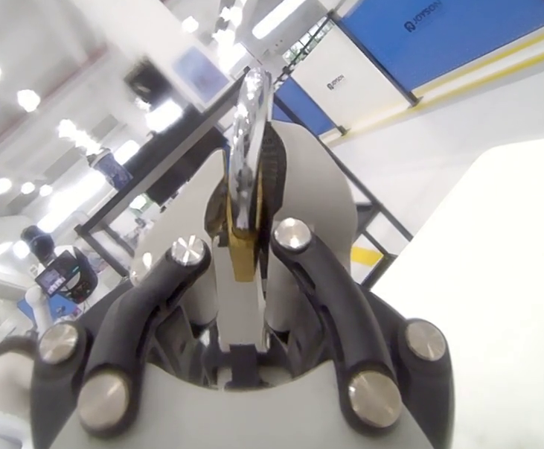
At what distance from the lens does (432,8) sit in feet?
7.678

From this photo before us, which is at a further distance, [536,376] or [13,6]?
[13,6]

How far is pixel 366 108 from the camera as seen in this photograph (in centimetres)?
374.9

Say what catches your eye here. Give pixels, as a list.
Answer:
- silver shackle (254, 115)

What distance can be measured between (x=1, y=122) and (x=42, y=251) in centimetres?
307.3

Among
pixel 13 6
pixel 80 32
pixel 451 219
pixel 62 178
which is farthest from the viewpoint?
pixel 62 178

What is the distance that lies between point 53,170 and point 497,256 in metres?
6.775

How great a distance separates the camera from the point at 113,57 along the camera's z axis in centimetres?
463.7

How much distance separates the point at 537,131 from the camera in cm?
161.6

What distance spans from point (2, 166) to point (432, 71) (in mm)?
5773

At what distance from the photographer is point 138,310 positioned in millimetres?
77

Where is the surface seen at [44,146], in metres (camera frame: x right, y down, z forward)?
(-3.571, -1.183, 5.259)

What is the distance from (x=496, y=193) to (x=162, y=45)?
3.065 meters

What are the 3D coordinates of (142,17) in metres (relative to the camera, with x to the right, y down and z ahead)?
(-1.123, -1.767, 2.774)

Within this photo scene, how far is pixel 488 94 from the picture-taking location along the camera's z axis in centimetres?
223.1

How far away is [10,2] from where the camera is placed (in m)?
2.883

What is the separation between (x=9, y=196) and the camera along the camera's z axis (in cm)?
566.9
